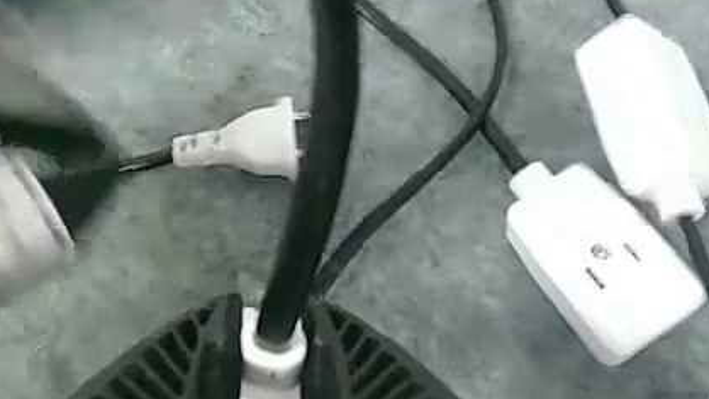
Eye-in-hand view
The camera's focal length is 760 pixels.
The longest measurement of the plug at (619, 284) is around 6 centimetres.
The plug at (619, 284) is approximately 3 centimetres in width.
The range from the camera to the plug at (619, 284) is 20 centimetres.
